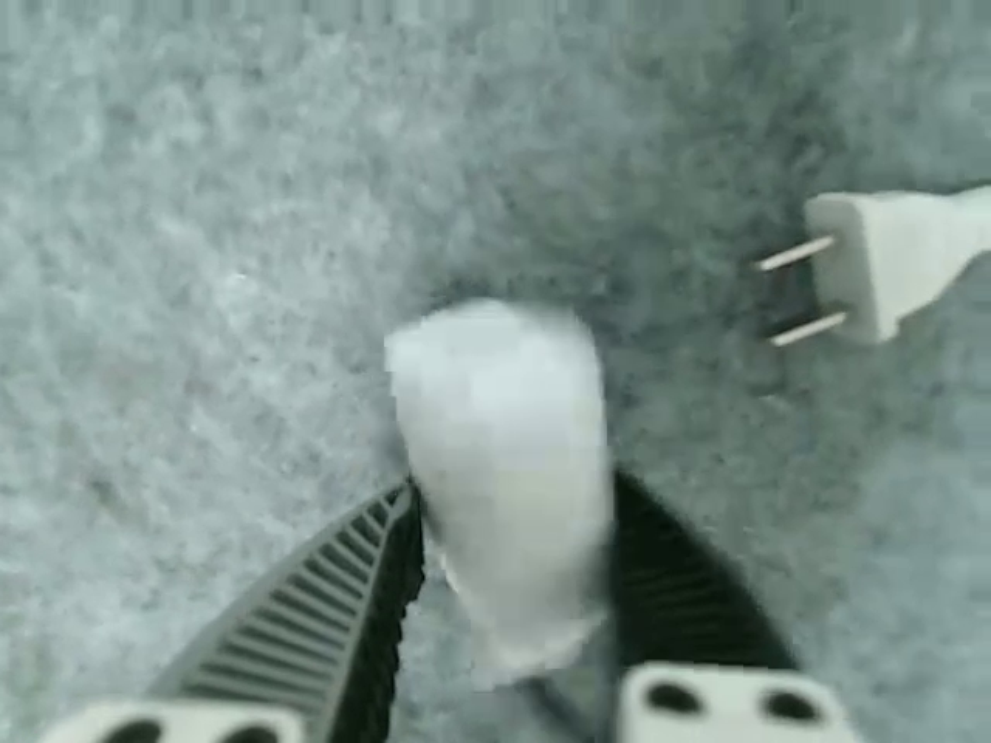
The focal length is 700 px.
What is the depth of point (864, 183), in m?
0.12
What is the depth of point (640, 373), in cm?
12.3
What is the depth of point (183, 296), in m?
0.11
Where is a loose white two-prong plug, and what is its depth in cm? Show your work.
Pixel: (889, 262)
Edge pixels: (870, 193), (878, 343)
Size in pixels = sqrt((878 - 870)^2 + (343 - 193)^2) = 150 px
Real size: about 2.3 cm
Distance = focal length * real size / size in pixels = 700 * 2.3 / 150 = 10.7 cm
